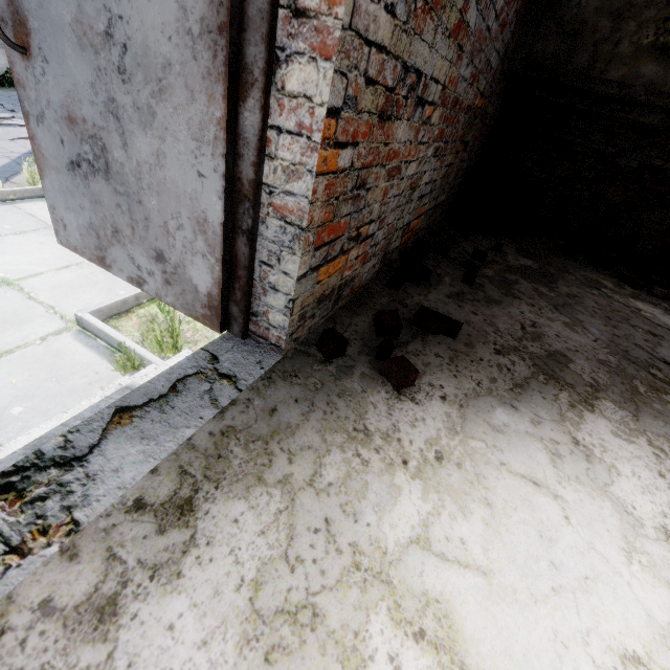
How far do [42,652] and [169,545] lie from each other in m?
0.27

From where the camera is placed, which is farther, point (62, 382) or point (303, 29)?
point (62, 382)

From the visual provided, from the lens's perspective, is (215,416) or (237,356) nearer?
(215,416)

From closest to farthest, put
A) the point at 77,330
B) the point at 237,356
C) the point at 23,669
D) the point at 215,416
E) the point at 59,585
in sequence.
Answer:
the point at 23,669 < the point at 59,585 < the point at 215,416 < the point at 237,356 < the point at 77,330

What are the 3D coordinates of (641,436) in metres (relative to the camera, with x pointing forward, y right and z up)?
(1.68, 1.54, -0.51)

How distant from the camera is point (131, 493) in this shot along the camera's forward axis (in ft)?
3.11

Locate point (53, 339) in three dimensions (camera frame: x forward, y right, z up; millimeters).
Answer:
(2869, -2407, -40)

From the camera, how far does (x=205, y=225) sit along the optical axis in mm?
1311

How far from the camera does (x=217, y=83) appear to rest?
3.38ft

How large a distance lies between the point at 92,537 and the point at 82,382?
87.1 inches

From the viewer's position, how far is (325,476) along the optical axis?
112cm

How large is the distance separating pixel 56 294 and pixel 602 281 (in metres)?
5.77

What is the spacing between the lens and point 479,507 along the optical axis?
3.81 feet

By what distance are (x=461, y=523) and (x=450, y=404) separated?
552mm

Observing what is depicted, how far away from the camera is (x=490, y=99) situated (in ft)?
11.5

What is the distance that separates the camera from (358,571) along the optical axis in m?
0.92

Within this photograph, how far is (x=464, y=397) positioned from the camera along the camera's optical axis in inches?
63.4

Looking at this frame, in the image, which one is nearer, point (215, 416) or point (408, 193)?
point (215, 416)

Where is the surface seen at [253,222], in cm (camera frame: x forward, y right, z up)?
(125, -30, 42)

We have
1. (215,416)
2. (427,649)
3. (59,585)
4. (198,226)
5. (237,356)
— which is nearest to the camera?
(59,585)

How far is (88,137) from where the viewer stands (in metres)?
1.39

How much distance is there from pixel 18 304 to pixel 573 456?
4379mm

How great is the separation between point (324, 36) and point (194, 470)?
130 cm
